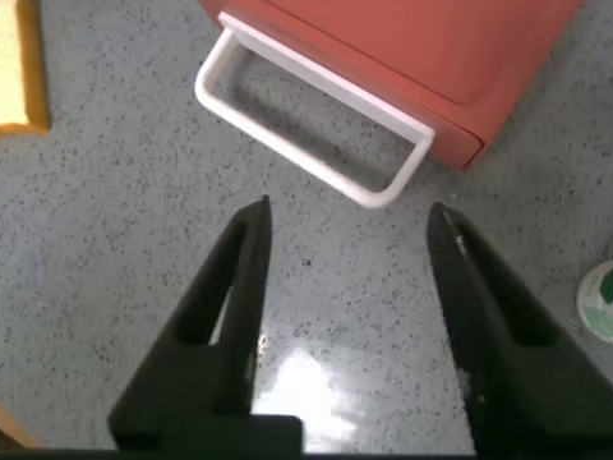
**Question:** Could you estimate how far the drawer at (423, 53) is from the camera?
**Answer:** Around 8.1 inches.

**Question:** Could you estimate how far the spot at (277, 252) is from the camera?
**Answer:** Around 11.6 inches.

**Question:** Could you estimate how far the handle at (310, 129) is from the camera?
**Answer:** Around 11.6 inches.

